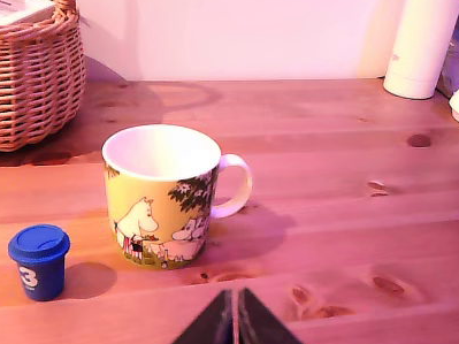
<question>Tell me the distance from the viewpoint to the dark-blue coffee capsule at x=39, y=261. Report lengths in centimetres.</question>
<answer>~31.2 centimetres</answer>
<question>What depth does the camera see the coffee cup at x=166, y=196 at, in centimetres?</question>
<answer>~33.5 centimetres</answer>
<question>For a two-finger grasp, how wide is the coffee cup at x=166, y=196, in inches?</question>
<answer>~4.3 inches</answer>
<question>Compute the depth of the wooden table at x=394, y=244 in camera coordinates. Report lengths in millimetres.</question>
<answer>~421 millimetres</answer>
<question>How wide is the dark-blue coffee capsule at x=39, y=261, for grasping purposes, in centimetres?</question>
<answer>~2.8 centimetres</answer>
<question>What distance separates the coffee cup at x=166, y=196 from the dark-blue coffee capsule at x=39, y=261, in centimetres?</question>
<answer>~8.6 centimetres</answer>
